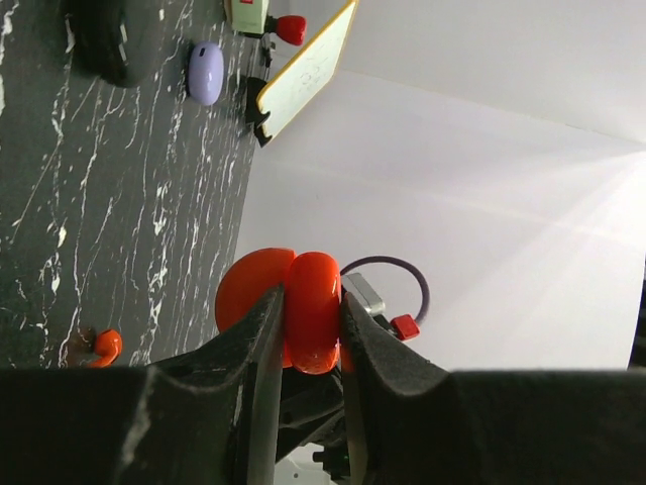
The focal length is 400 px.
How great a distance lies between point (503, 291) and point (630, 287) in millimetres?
320

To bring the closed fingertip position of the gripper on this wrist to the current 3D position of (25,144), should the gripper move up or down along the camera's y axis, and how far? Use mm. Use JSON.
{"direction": "up", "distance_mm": 56}

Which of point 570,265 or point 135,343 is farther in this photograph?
point 570,265

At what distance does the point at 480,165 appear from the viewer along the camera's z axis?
0.920 metres

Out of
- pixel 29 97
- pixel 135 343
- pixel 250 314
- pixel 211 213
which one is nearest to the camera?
pixel 250 314

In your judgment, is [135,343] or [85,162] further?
[135,343]

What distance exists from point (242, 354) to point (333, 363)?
0.229ft

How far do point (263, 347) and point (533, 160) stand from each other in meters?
1.017

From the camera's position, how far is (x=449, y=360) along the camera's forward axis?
0.903 meters

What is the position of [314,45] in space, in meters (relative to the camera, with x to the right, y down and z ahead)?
(-0.002, -0.289, 0.572)

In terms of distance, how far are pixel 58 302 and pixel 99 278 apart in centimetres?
4.0

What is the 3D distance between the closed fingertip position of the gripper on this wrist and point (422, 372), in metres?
0.080

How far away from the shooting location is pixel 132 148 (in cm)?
23.6

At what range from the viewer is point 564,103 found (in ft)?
2.878

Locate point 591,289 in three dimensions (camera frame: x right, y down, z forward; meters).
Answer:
(0.654, 0.105, 0.927)

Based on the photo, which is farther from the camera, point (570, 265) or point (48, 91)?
point (570, 265)

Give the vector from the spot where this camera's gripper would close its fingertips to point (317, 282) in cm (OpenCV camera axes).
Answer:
(0.2, -0.6, -1.0)

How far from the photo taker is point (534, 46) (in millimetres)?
743

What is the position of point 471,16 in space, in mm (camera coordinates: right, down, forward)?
(281, -412, 705)

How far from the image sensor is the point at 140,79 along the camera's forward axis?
7.34 inches

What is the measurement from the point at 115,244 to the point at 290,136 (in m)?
0.698

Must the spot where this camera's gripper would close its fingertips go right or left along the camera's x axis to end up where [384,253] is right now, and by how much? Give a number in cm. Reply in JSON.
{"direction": "right", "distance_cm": 15.6}

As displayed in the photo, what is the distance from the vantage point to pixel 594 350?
924 mm

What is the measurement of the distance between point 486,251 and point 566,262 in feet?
0.657

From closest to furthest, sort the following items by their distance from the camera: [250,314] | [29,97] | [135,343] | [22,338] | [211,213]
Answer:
1. [250,314]
2. [29,97]
3. [22,338]
4. [135,343]
5. [211,213]

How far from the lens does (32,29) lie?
0.450ft

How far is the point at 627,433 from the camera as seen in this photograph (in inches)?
1.21
